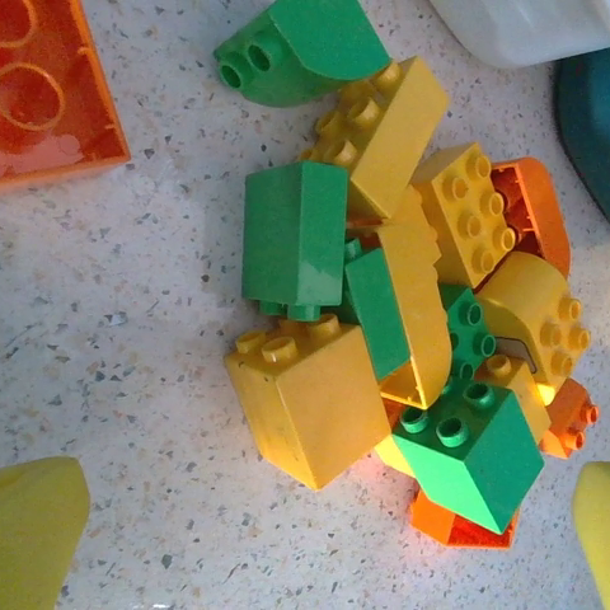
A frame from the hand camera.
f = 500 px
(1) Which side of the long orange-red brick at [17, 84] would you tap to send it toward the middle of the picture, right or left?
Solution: Left.
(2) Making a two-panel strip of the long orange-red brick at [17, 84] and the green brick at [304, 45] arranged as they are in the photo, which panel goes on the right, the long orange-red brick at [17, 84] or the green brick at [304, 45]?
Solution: The green brick.
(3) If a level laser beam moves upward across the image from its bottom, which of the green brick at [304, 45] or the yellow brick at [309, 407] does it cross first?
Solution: The yellow brick.
